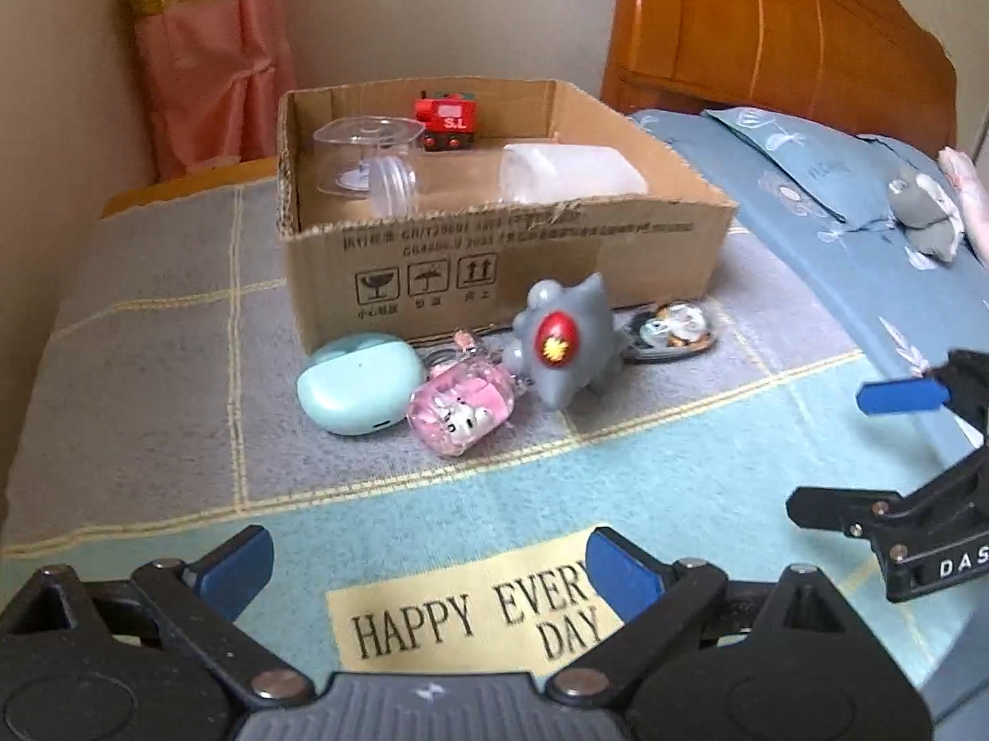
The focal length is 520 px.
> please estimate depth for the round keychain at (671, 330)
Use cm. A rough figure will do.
The camera is 27 cm from the round keychain at (671, 330).
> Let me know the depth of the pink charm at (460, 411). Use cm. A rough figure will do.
21 cm from the camera.
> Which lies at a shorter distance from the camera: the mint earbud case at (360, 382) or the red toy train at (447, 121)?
Going with the mint earbud case.
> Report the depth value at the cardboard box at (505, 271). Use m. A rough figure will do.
About 0.24 m.
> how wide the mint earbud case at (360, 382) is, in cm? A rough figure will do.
Close to 6 cm.
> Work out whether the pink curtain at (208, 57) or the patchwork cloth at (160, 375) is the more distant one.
It would be the pink curtain.
